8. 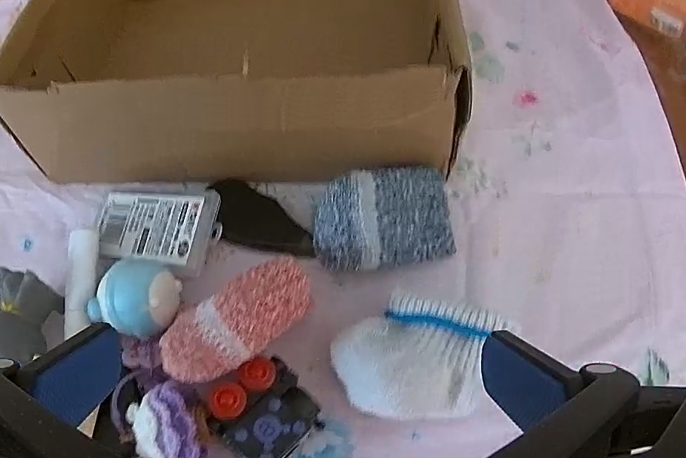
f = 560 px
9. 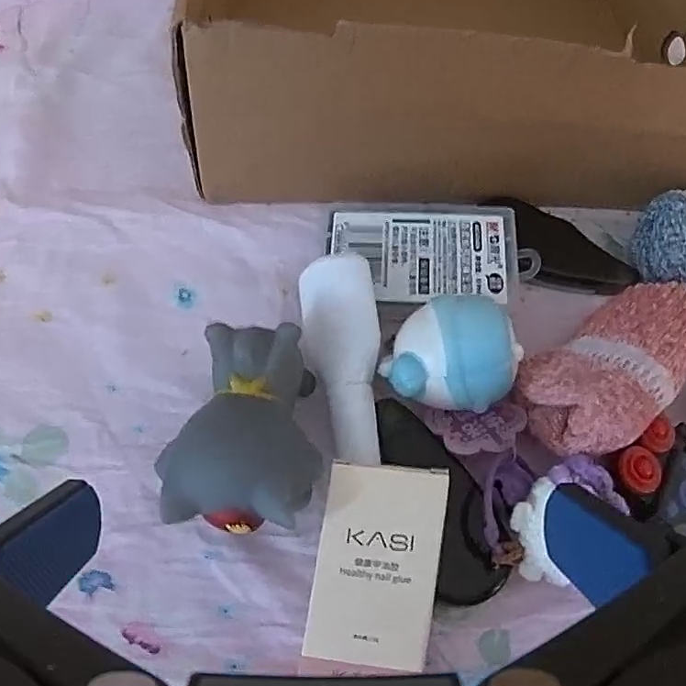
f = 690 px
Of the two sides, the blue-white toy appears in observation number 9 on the right.
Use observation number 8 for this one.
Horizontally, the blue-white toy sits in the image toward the left.
